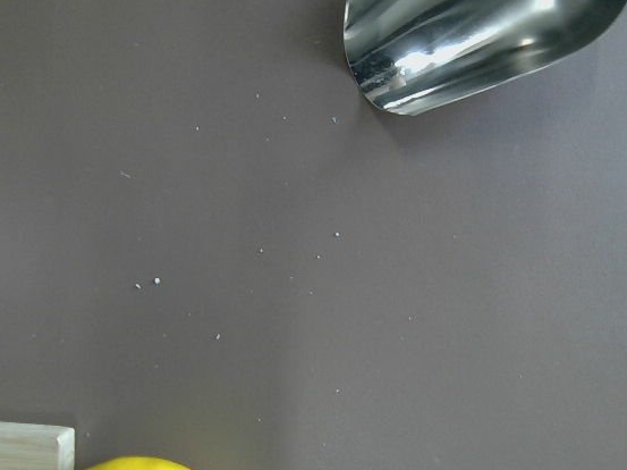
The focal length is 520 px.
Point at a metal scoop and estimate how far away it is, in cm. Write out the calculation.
Location: (435, 36)
Edge pixels: (345, 42), (590, 42)
Size in the image = 590 - 345 = 245 px
Real size ≈ 12.5 cm
Depth = focal length · real size / size in the image = 520 · 12.5 / 245 = 26.5 cm
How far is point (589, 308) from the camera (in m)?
0.298
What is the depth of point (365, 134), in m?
0.295
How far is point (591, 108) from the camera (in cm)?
29.6
